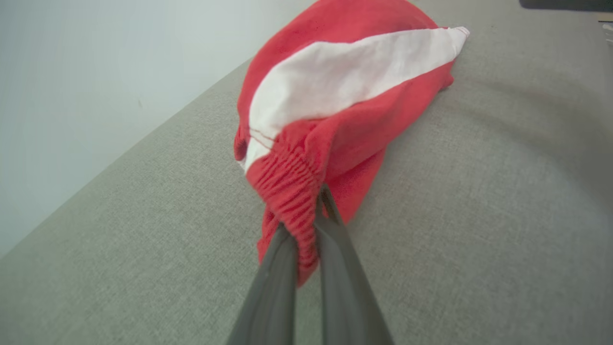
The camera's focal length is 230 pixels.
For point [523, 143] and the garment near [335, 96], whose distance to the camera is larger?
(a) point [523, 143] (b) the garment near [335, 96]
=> (a)
